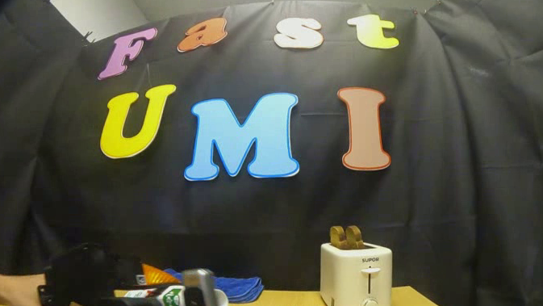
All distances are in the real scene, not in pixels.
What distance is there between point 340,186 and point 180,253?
56.3 centimetres

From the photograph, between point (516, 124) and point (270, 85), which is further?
point (270, 85)

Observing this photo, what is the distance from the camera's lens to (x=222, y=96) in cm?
89.2

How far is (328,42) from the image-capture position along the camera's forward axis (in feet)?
3.07

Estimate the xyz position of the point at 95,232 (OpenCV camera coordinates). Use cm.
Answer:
(-69.9, 29.6, 78.1)

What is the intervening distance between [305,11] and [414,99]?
719 millimetres

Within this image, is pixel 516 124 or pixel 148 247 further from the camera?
pixel 148 247

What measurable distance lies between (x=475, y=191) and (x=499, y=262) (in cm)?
22.9

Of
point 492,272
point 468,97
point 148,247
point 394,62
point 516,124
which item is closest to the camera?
point 492,272

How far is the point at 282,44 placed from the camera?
966 mm

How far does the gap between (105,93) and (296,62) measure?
0.89 meters

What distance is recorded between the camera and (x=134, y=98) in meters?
0.94

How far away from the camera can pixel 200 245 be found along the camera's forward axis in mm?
733

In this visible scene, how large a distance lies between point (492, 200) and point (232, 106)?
84.7 cm

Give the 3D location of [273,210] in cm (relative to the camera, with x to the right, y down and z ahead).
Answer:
(0.3, 18.7, 72.6)

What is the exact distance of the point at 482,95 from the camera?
22.20 inches

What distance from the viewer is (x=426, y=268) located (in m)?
0.56

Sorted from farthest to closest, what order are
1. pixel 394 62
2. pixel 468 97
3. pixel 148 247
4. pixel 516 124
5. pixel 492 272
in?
pixel 394 62
pixel 148 247
pixel 468 97
pixel 516 124
pixel 492 272

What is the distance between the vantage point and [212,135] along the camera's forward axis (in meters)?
0.83

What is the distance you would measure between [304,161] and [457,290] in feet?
2.01

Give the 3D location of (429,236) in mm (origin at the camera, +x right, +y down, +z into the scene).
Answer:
(448, 252, 590)

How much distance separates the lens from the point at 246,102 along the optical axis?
863 mm
